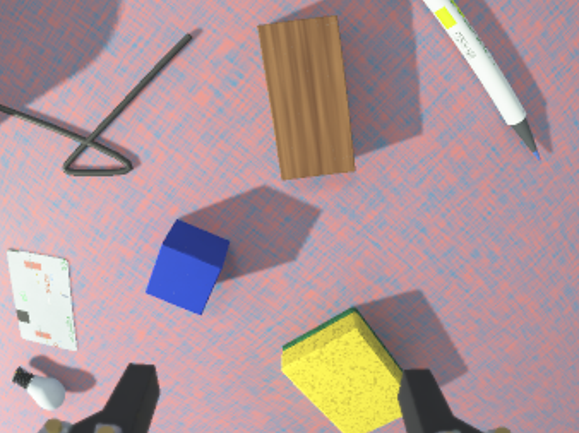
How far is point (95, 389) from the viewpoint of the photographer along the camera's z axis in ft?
1.099

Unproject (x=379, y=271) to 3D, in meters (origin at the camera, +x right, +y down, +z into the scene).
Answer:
(0.060, 0.036, 0.290)

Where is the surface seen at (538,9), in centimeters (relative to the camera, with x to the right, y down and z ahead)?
(15.2, -13.0, 22.3)

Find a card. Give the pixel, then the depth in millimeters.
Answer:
(43, 298), 299 millimeters

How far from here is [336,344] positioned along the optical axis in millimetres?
279

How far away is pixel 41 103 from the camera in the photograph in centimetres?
24.6

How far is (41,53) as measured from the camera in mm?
234

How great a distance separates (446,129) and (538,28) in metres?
0.091

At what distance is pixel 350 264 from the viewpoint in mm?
288

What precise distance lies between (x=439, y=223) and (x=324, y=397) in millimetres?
146

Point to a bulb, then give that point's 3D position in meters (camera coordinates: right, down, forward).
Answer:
[40, 389], at (-0.209, 0.141, 0.309)

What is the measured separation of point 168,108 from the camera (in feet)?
0.819

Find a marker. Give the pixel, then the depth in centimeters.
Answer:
(470, 48), 22.3 centimeters

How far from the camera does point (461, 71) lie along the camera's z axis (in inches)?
9.45

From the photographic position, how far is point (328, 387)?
293 millimetres

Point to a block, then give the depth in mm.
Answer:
[187,267], 247 mm

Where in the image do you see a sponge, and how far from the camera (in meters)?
[346, 373], 0.289 meters
